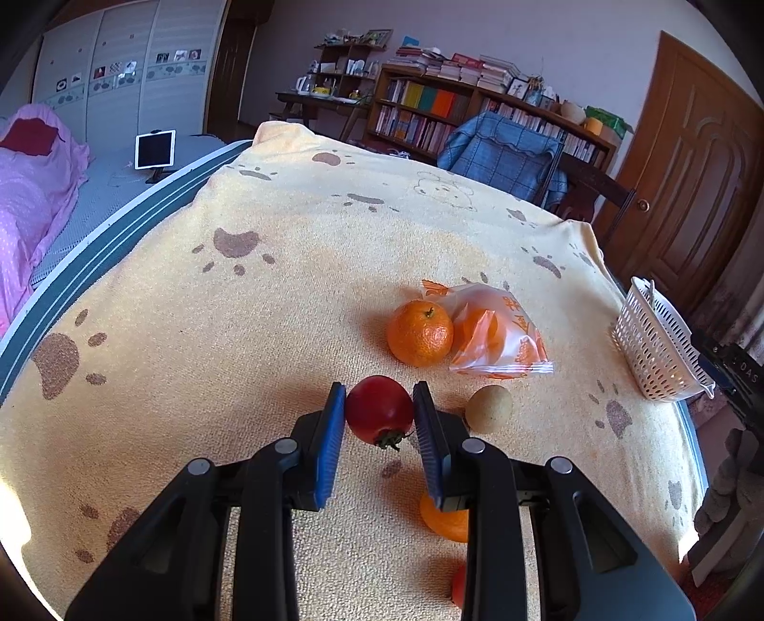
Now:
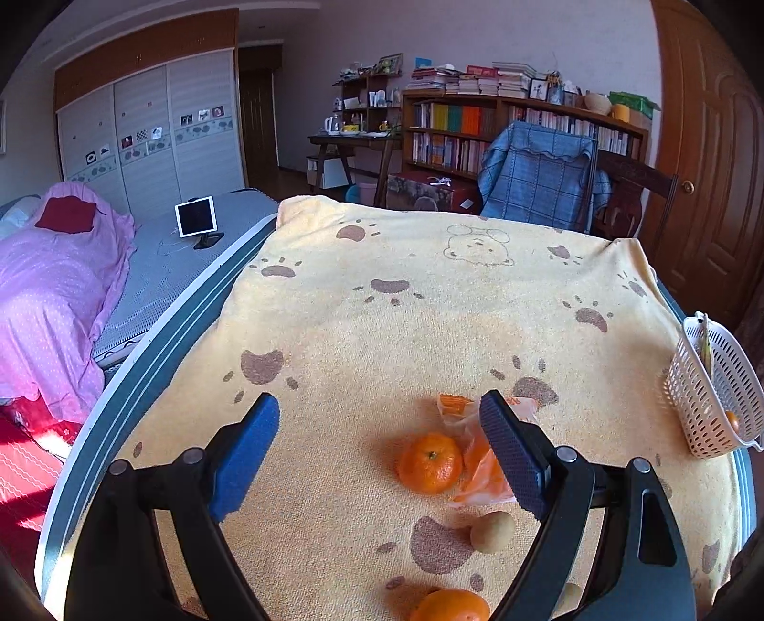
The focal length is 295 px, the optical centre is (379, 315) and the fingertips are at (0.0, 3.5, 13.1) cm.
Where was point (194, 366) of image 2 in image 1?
[162, 237]
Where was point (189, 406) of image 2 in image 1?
[152, 272]
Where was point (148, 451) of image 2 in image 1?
[94, 319]
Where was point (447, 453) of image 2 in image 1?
[442, 316]
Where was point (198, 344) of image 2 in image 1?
[169, 219]
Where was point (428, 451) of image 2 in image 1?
[424, 311]
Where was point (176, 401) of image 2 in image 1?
[137, 266]
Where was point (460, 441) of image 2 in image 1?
[450, 311]
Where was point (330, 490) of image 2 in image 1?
[310, 359]
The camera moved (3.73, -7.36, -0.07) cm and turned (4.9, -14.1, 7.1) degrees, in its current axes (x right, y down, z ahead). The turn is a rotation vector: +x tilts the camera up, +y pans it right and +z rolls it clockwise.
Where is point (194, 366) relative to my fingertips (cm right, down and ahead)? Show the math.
Same point in image 1: (162, 237)
Lens distortion: too large to triangulate
Depth by eye ≈ 22.5 cm
Right of the camera ≈ -16.8 cm
Down from the camera ≈ 4.6 cm
From the fingertips = (right, down, depth) - fingertips = (-16.8, 4.6, 22.5) - (0.0, 3.5, 13.1) = (-16.8, 1.1, 9.4) cm
Is that point where the fingertips would close? no
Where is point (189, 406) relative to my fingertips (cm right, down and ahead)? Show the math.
Same point in image 1: (152, 272)
Lens distortion: too large to triangulate
Depth by eye ≈ 19.9 cm
Right of the camera ≈ -15.8 cm
Down from the camera ≈ 7.6 cm
From the fingertips = (right, down, depth) - fingertips = (-15.8, 7.6, 19.9) - (0.0, 3.5, 13.1) = (-15.8, 4.1, 6.8) cm
Is that point where the fingertips would close? no
